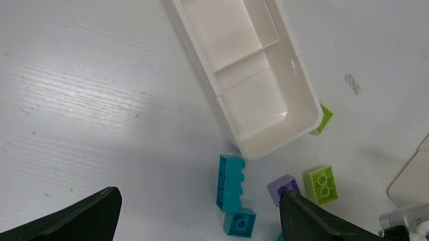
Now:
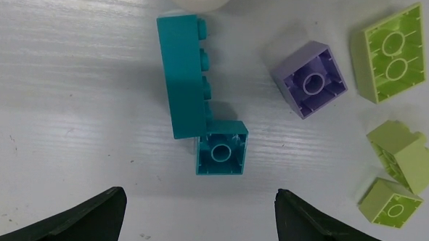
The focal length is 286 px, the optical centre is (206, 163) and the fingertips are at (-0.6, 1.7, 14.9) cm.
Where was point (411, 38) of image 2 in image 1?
[329, 179]
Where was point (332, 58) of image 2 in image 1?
[296, 183]
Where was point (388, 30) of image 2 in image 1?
[320, 174]
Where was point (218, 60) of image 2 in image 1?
[246, 179]
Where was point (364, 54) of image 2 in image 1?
[310, 183]
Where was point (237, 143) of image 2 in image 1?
[249, 220]
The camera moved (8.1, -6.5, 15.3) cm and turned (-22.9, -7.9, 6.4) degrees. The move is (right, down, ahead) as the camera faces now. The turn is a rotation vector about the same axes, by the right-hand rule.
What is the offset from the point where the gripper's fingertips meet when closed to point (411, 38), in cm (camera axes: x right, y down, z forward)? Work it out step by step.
Same point in image 1: (329, 179)
Lens distortion: small
With the camera's turn undone = (329, 179) rotated by (22.9, 7.9, -6.4) degrees = (385, 38)
Disparity in x = 385 − 411 = -26 px
Pixels from centre = 385 − 206 = 179 px
Depth = (focal length × move right − pixels from centre × move ahead) ÷ disparity = (286 × 8.1 − 179 × 15.3) ÷ (-26) = (2316.6 − 2738.7) ÷ (-26) = -422.1 ÷ (-26) = 16.2 cm
Right of the camera = (x − centre x) × depth ÷ focal length = (411 − 206) × 16.2 ÷ 286 = 11.6 cm
Down from the camera = (y − centre y) × depth ÷ focal length = (38 − 163) × 16.2 ÷ 286 = -7.1 cm
Offset = (right, down, depth) − fingertips = (11.6, -7.1, 16.2) − (-0.6, 1.7, 14.9) = (12.2, -8.8, 1.3) cm
Is that point where the fingertips would close? no
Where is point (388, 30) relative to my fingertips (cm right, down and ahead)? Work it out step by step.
Same point in image 1: (320, 174)
Lens distortion: small, but the parallax is too slight for a reliable depth
Depth ≈ 15.8 cm
Right of the camera ≈ 10.2 cm
Down from the camera ≈ -7.4 cm
Offset = (right, down, depth) − fingertips = (10.2, -7.4, 15.8) − (-0.6, 1.7, 14.9) = (10.8, -9.1, 0.9) cm
Is that point where the fingertips would close? no
